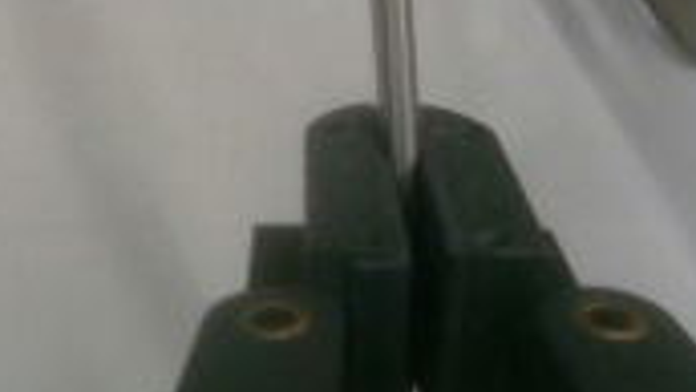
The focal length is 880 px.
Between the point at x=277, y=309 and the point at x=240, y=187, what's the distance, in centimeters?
9.5 centimeters
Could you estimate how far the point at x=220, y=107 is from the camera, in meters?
0.170 meters
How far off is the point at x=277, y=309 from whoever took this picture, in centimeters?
7.3 centimeters
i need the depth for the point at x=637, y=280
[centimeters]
18.0 centimeters
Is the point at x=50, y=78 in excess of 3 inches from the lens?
yes
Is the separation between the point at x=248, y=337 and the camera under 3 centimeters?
no
